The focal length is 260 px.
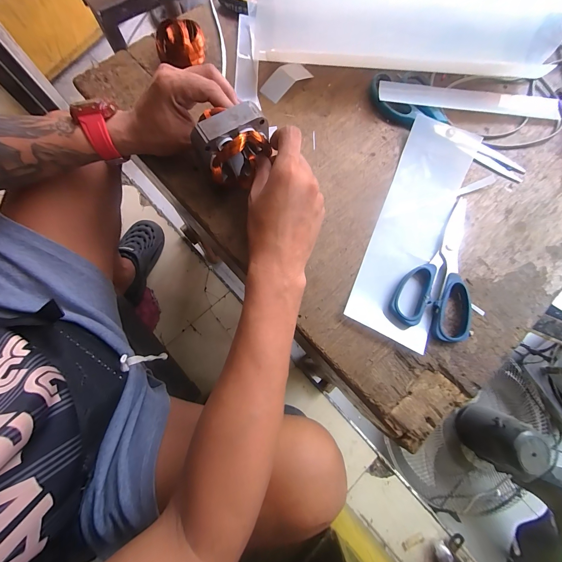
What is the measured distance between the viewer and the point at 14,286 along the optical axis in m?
0.360

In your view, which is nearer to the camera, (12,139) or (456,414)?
(12,139)

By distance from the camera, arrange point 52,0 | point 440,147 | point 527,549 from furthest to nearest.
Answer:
point 52,0, point 527,549, point 440,147

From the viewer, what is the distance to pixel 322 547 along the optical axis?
344 mm

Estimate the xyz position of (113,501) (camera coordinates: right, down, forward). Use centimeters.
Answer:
(-18.8, 24.7, 29.4)

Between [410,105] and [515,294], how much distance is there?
27.3 centimetres

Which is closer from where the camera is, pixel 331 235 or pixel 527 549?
pixel 331 235

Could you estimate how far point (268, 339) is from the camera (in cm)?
23.3

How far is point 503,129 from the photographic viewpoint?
36.2 centimetres

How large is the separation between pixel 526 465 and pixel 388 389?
0.620 m

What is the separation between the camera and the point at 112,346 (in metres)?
0.387

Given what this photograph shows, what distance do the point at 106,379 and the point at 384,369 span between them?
0.355 meters

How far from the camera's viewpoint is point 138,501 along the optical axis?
0.924 feet

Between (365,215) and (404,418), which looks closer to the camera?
(404,418)

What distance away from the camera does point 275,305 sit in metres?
0.237

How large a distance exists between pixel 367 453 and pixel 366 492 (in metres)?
0.093

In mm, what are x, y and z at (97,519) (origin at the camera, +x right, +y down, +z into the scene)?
(-207, 268, 295)

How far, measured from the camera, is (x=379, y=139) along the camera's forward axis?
35.5cm

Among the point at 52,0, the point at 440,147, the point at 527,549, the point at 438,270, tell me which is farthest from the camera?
the point at 52,0

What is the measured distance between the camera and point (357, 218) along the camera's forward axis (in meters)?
0.324

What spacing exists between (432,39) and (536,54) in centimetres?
12.8

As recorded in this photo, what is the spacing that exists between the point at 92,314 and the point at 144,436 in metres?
0.199

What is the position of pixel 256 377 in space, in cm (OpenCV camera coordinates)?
(-2.1, 8.3, 22.6)
